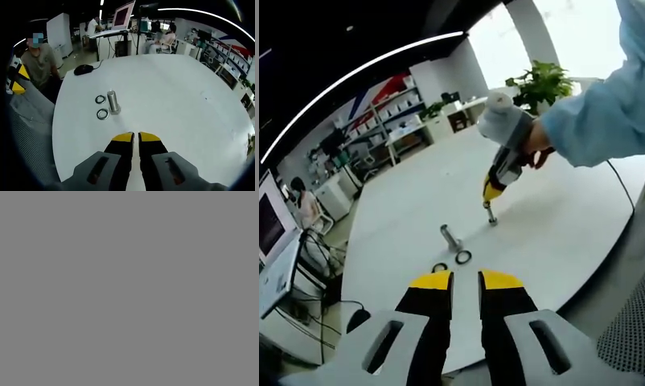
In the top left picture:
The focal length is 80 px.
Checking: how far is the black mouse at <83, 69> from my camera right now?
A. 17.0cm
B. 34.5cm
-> B
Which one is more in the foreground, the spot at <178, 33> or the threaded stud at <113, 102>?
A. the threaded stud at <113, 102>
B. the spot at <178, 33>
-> A
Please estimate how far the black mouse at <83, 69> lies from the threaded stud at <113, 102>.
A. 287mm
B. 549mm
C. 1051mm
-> A
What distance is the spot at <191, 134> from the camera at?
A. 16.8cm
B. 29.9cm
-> A
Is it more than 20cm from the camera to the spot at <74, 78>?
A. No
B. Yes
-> B
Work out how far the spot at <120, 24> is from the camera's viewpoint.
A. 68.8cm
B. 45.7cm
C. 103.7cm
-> B
